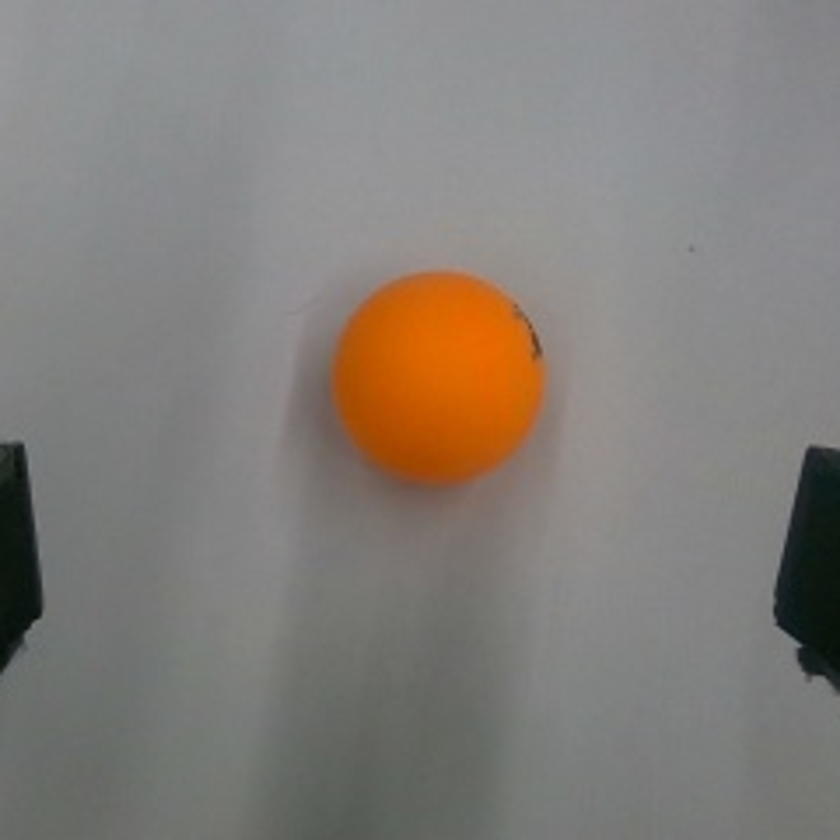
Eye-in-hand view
Input: The ball — depth?
Output: Approx. 5.2 inches
Input: What does the ball measure across?
Output: Approx. 1.5 inches
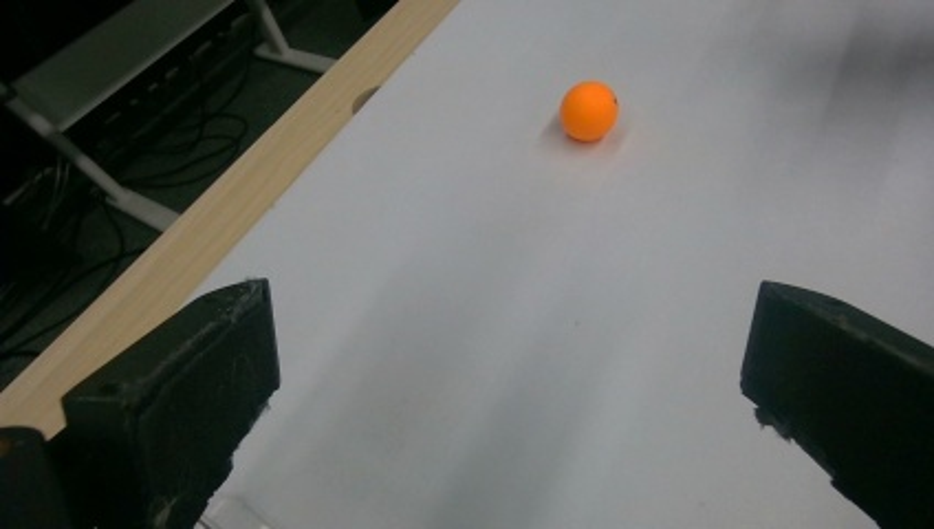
Input: The ball — depth?
Output: Approx. 12.8 inches
